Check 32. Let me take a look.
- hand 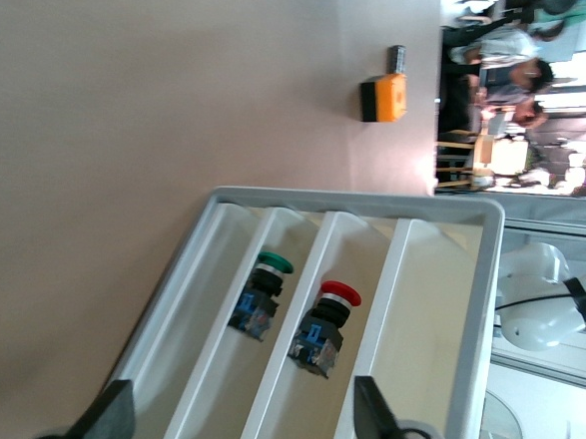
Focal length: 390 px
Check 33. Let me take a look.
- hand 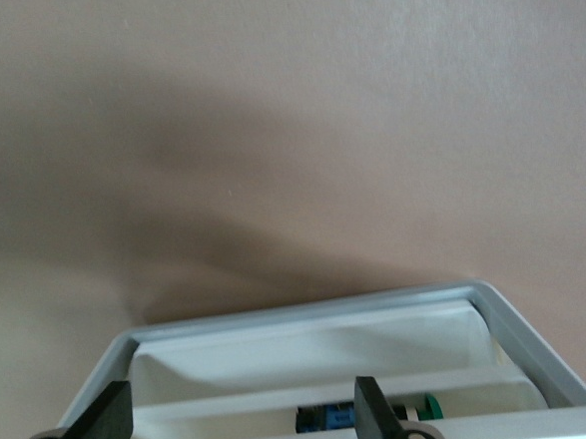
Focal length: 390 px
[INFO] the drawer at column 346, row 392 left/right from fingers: 5cm right
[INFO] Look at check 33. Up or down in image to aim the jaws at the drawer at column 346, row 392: down
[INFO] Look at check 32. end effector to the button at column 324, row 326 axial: 15cm
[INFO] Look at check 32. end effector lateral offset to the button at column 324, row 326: 6cm right
